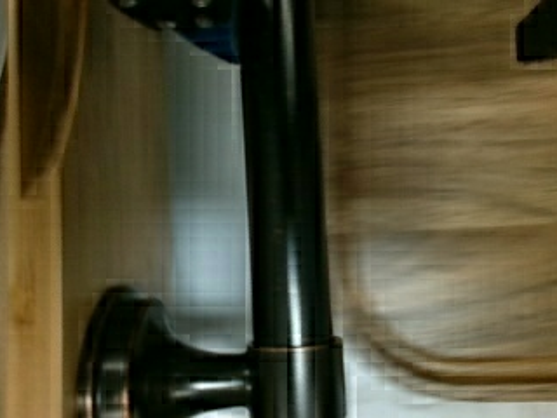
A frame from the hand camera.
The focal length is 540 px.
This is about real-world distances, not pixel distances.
The estimated distance from the spot at [242, 324] to the spot at [366, 54] is 0.122 m.
The estimated distance from the spot at [223, 126] to the spot at [422, 316] is 0.113 m.
The camera is separated from the spot at [242, 324] by 0.226 m.
